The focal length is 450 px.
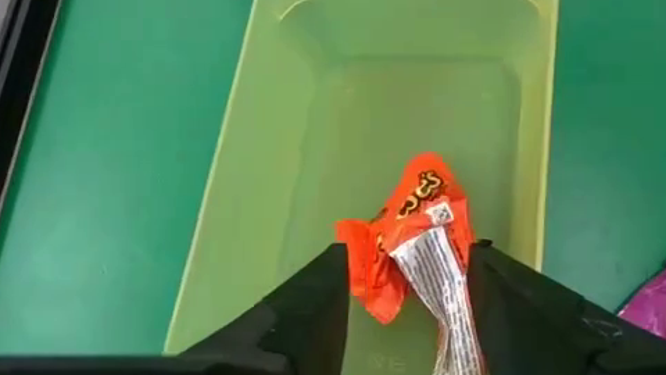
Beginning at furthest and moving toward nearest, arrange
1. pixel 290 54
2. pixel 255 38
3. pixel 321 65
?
pixel 321 65 → pixel 290 54 → pixel 255 38

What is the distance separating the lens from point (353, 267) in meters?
0.191

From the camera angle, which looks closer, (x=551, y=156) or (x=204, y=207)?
(x=204, y=207)

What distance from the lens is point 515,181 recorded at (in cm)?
20.5

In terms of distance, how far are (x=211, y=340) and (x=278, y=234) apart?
164 millimetres

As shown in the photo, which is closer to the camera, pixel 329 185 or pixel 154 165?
pixel 329 185

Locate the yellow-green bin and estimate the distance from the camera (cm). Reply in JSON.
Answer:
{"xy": [240, 167], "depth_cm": 19.5}

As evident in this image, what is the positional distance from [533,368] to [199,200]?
0.718 feet

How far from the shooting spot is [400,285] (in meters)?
0.186

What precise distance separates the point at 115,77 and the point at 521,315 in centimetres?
30.7

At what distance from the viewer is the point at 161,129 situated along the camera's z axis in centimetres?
28.3

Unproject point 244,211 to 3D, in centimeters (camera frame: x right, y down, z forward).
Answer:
(-3.8, 1.1, 20.1)

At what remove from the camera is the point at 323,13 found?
0.712 ft

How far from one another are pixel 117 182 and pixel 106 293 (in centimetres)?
6.6

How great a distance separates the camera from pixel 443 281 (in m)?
0.175

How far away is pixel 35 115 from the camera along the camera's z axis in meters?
0.321

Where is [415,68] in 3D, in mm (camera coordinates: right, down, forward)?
(44, -63, 235)

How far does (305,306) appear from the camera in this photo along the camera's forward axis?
73 mm
